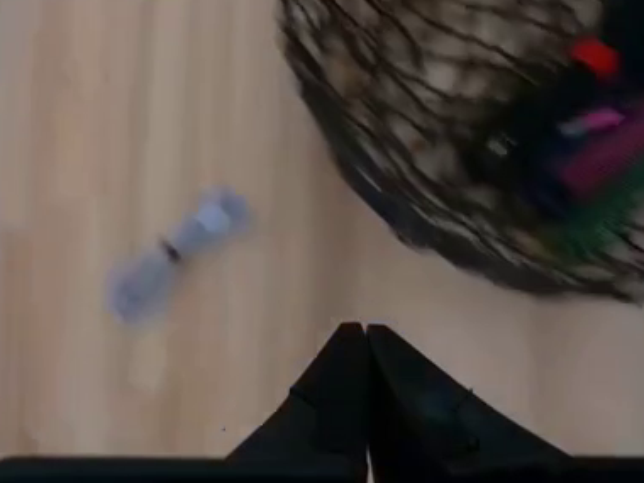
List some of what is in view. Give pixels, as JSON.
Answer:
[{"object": "dark wire-mesh basket", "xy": [571, 138]}]

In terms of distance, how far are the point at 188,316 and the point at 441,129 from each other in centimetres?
20.3

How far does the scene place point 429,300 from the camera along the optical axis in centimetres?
34.6

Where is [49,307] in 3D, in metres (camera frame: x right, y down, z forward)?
(-0.178, 0.043, 0.355)

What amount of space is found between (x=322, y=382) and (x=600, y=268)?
306mm

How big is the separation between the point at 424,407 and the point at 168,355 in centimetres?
30.3

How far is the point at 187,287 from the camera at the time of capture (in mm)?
353

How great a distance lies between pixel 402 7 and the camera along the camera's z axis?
0.373m

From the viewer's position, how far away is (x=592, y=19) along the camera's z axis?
364 millimetres

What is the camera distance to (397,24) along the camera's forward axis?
0.372 metres

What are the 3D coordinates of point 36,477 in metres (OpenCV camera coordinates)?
(-0.019, 0.015, 0.035)

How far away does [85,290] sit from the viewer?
35.6cm

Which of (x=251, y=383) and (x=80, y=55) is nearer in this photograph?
(x=251, y=383)

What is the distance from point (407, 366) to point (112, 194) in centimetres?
32.3

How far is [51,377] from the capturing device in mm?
348

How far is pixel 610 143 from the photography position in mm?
298

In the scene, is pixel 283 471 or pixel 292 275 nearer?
pixel 283 471

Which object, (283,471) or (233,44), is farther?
(233,44)
